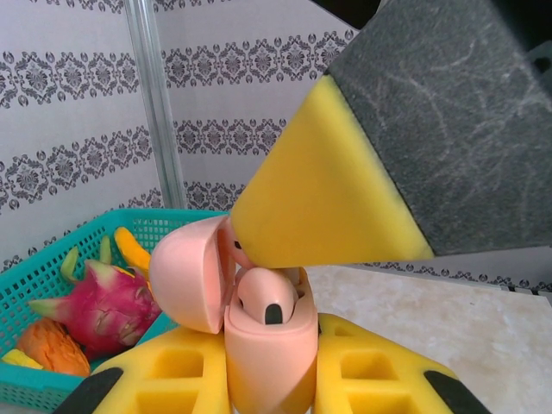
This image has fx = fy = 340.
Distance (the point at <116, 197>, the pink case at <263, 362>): 64.7 cm
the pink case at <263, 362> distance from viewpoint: 6.6 cm
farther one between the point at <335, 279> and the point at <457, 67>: the point at <335, 279>
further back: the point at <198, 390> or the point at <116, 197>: the point at <116, 197>
